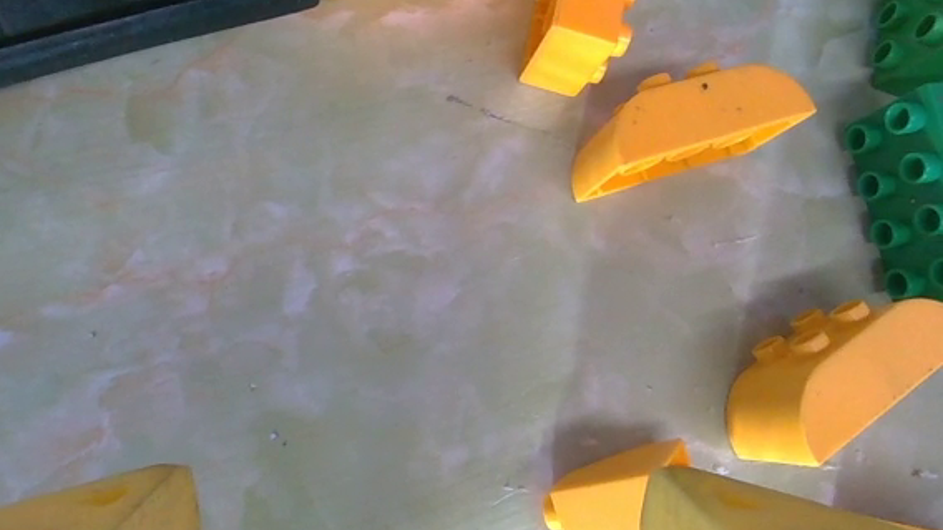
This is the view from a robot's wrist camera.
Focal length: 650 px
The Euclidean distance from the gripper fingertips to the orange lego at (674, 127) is 0.12 m.
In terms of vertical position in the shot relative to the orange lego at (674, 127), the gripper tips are further down.
